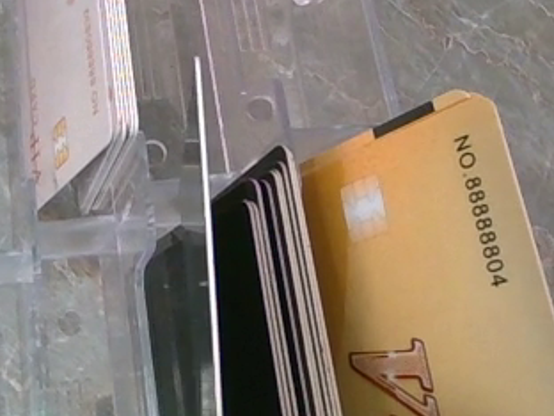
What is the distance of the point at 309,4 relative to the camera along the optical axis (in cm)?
25.7

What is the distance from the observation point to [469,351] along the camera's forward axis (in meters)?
0.116

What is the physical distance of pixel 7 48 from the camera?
8.76 inches

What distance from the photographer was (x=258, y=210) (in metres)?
0.126

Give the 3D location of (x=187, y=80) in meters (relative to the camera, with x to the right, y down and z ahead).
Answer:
(-0.031, -0.043, 0.235)

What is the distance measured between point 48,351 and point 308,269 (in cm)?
11.0

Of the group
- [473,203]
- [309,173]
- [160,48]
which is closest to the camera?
[473,203]

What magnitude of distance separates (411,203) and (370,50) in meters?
0.144

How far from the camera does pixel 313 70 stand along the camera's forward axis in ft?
0.814

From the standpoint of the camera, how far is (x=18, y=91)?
21.8cm

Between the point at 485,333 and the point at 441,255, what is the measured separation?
0.048ft

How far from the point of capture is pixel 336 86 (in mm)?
248

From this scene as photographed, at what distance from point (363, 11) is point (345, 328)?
0.162 metres

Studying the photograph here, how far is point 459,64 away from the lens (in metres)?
0.264

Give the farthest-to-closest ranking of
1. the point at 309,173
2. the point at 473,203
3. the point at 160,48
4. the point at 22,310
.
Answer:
the point at 160,48 > the point at 22,310 > the point at 309,173 > the point at 473,203

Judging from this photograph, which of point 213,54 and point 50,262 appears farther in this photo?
point 213,54

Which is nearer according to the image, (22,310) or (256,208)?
(256,208)

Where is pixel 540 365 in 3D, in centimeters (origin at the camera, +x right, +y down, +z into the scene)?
(4.0, 2.4, 10.9)

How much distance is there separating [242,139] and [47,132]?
2.91 inches

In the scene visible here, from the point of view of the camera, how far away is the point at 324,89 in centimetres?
24.6

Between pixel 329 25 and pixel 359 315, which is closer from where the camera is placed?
pixel 359 315

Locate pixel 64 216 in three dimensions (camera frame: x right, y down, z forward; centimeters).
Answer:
(-6.6, 0.2, 20.9)

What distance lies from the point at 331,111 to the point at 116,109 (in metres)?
0.112
